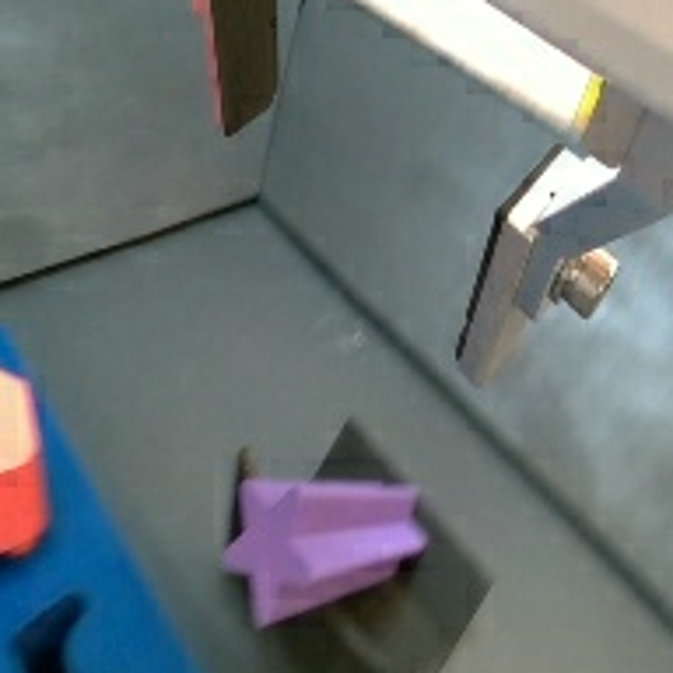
Where along the depth axis is the spot at pixel column 29, row 222, counting from the camera in centimeters? Digits only. -> 43.4
camera to the spot at pixel column 138, row 313 longer than camera to the spot at pixel column 369, row 583? -> Yes
Depth-wise, the spot at pixel column 113, row 89 or the spot at pixel column 317, row 12: which comes first? -> spot at pixel column 113, row 89
Would you say the spot at pixel column 54, row 50 sits under 30 cm away from the camera? -> No
What distance is there between the spot at pixel column 54, row 50 and the spot at pixel column 29, row 222 in centimeters? Digits only. -> 11.5
What is the distance between the camera and the spot at pixel column 601, row 359 in centimeters? Digits only. -> 43.6
